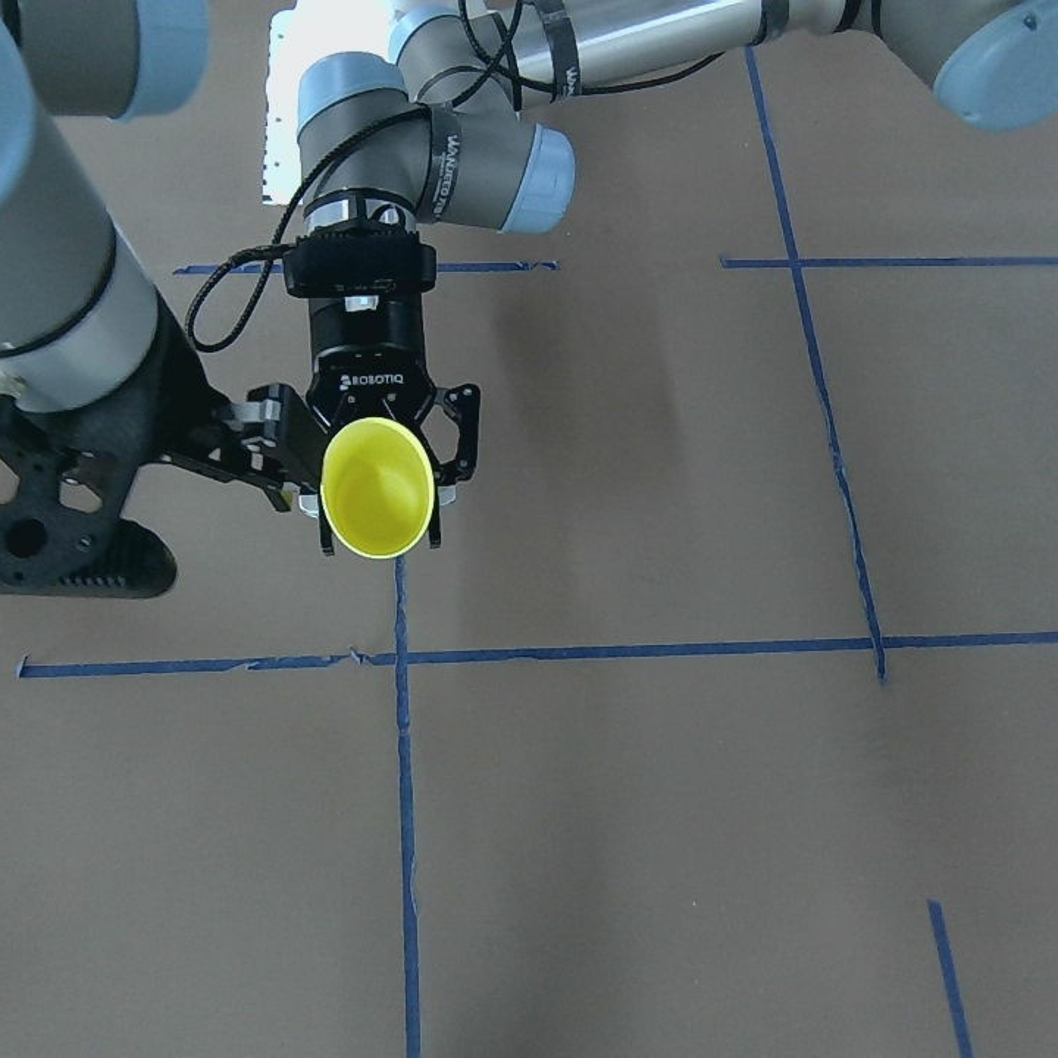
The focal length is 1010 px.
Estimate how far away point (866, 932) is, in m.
0.758
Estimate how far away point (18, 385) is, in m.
0.345
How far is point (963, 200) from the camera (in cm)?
106.5
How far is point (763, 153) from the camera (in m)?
1.077
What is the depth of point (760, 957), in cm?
75.4
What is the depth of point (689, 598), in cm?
87.1
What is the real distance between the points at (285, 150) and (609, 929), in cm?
79.3
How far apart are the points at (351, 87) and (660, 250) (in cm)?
44.5
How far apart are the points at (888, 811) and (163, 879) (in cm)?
56.2
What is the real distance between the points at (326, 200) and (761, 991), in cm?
63.6
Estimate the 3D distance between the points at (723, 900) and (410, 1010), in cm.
24.7
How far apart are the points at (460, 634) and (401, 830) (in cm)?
16.5
